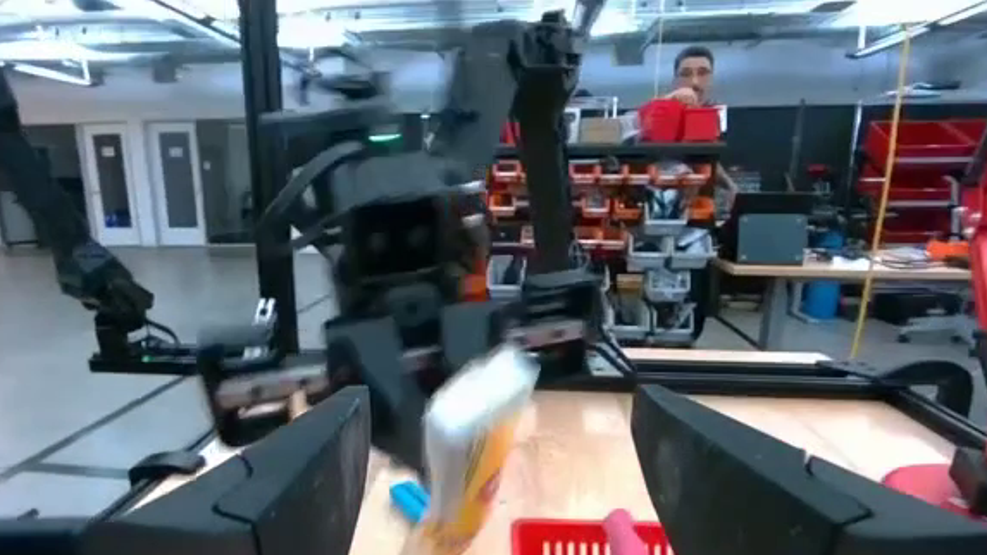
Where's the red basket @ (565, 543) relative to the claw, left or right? right
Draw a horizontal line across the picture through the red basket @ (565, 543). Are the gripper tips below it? no
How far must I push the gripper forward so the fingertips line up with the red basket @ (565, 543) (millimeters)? 156 mm
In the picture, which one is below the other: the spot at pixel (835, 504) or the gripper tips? the spot at pixel (835, 504)
